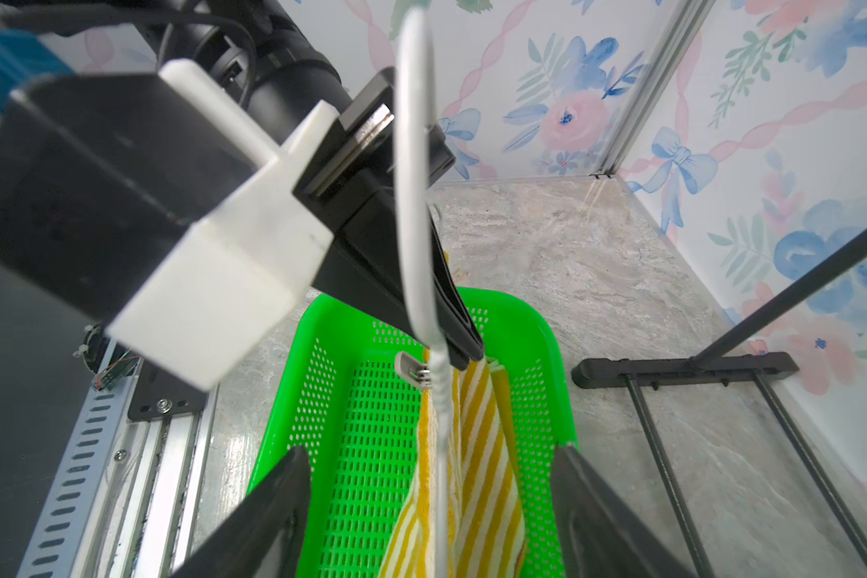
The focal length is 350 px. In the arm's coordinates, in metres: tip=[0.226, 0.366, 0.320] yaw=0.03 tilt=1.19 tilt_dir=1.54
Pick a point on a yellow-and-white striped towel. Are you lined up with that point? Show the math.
Yellow-and-white striped towel: pixel (479, 442)
Spot straight below the gripper: (397, 553)
Gap right in the image ≈ 0.069 m
Gap up in the image ≈ 0.079 m
Image right, in the arm's axes = (cos(yaw), sin(yaw)) = (cos(0.03), sin(0.03)) = (1.000, 0.030)
Image up, in the arm's axes = (-sin(yaw), cos(yaw)) = (-0.030, 1.000)
Move = gap right × image right + gap up × image up = 0.069 × (1.000, 0.030) + 0.079 × (-0.030, 1.000) = (0.067, 0.081) m
Target = tip + move = (0.226, 0.366) + (0.067, 0.081) = (0.293, 0.447) m
Distance to move = √(0.067² + 0.081²) = 0.105 m
Lined up (within 0.02 m)? 0.105 ≥ 0.02, so no
